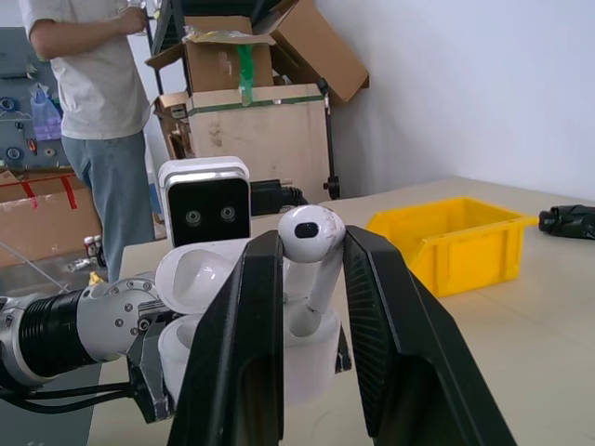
Depth to the point at (80, 345), please. (Unit: metres)

0.241

Is the smooth stemmed earbud @ (310, 244) more remote from the camera than the standing person @ (89, 121)?

No.

I'm trying to figure out if the point at (178, 169) or the point at (520, 283) is closer to the camera. Which?

point at (178, 169)

What's the camera depth reading for the point at (96, 75)? (Unit: metres)

1.036

